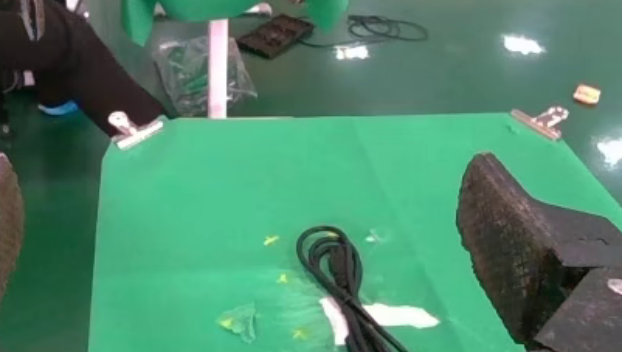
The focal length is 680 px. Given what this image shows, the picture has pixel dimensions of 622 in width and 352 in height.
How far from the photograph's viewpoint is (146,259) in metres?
0.692

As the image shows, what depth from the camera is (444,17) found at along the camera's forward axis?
3.033m

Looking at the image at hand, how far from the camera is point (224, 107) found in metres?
2.111

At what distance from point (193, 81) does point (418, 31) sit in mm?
1054

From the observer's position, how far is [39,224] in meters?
1.809

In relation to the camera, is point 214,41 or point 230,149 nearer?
point 230,149

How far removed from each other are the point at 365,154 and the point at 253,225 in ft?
0.648

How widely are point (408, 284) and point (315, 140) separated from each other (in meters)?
0.257

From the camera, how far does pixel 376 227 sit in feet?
2.521

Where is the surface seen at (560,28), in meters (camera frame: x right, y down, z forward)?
(1.029, -0.624, 3.013)

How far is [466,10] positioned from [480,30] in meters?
0.179

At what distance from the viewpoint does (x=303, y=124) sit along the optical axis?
91.7 cm

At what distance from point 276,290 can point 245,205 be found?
0.131 m

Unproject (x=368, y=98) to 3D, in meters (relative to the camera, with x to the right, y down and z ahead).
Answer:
(0.195, -0.280, 2.480)

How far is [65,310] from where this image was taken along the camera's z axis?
159.2 cm

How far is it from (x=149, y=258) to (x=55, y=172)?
1.434m

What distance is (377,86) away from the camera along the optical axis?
2.549 m

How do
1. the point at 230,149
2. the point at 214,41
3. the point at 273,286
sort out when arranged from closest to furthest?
the point at 273,286, the point at 230,149, the point at 214,41

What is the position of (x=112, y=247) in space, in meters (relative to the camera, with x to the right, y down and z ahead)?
(-0.210, 0.076, 0.700)

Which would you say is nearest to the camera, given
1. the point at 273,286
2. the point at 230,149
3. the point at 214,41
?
the point at 273,286

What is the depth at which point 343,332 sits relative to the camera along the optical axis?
0.647 meters

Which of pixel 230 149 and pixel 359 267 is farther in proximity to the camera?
pixel 230 149

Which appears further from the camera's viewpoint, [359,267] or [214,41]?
[214,41]
